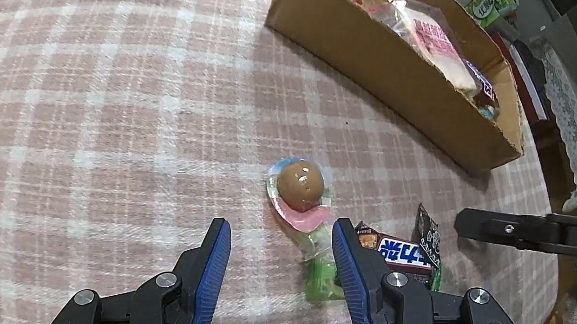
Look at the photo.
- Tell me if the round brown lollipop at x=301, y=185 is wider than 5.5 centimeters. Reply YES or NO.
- NO
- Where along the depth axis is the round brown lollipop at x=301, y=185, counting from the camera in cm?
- 15.5 centimeters
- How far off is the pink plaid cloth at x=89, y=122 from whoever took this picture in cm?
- 13.8 centimeters
